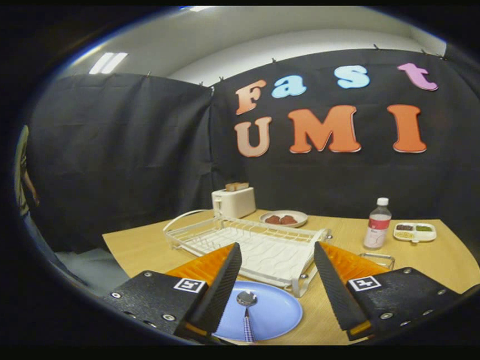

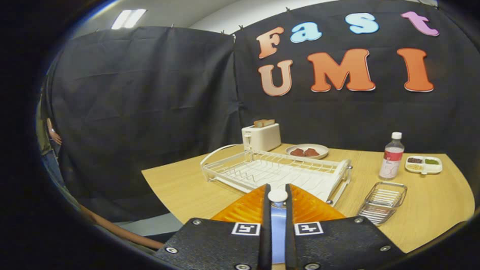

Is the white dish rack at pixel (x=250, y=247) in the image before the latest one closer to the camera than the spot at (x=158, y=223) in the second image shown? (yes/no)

yes

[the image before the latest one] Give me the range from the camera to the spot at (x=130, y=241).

0.568 metres

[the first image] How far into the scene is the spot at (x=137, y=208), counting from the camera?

1.051 metres

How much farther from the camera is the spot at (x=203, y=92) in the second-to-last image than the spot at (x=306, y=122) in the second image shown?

0.402 metres

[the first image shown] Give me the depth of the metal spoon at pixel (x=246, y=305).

0.260 metres

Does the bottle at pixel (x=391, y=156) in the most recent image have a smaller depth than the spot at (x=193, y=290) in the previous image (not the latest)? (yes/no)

no

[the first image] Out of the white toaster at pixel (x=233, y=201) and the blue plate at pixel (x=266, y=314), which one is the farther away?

the white toaster

